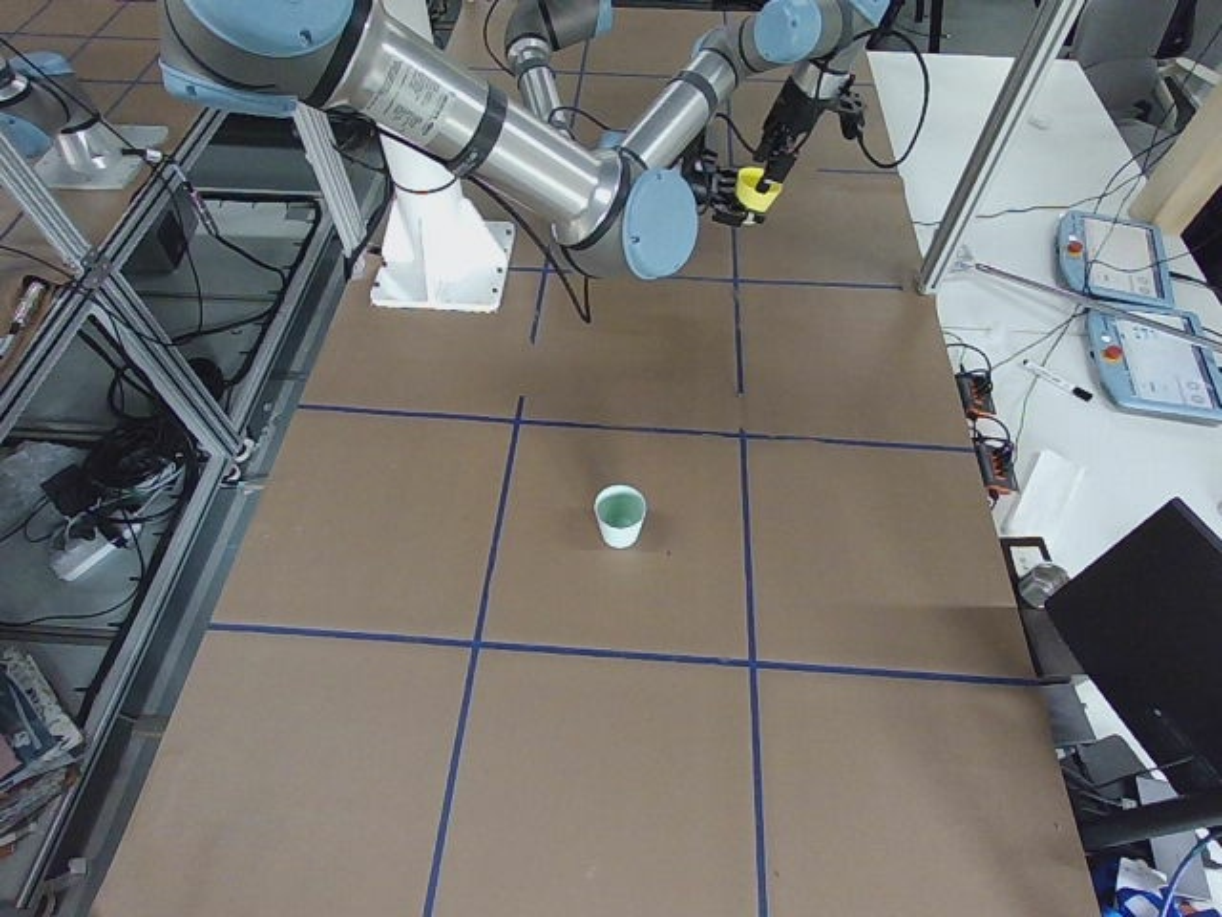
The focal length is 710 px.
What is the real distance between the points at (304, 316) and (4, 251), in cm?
102.1
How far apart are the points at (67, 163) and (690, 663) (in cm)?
187.2
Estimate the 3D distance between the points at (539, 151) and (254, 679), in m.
0.809
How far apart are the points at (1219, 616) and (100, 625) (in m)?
2.215
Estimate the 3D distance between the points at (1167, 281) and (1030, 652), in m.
1.092
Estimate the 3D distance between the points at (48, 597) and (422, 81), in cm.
192.3
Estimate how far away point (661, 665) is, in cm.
100.3
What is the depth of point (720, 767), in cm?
93.1
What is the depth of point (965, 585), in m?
1.078
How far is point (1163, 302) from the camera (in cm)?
153.5
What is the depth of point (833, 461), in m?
1.209
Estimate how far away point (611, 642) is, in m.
1.025
